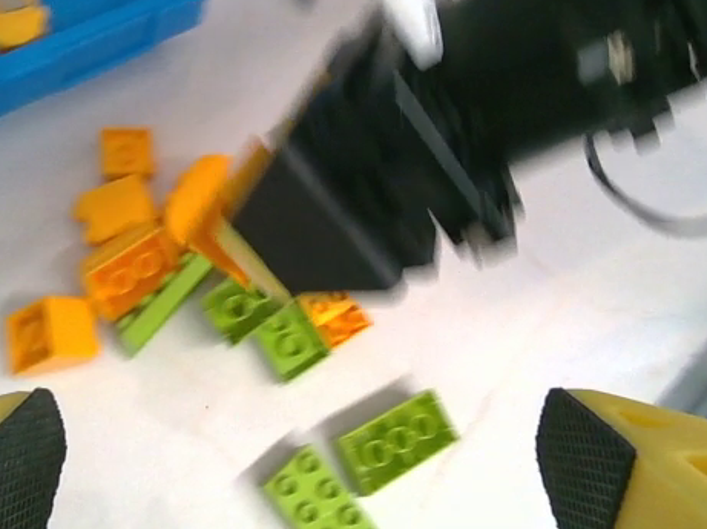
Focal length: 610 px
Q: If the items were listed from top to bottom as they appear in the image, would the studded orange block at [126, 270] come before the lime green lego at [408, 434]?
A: yes
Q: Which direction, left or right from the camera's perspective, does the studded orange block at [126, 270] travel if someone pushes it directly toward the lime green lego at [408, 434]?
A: right
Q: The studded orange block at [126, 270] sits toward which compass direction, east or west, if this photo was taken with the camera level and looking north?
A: west
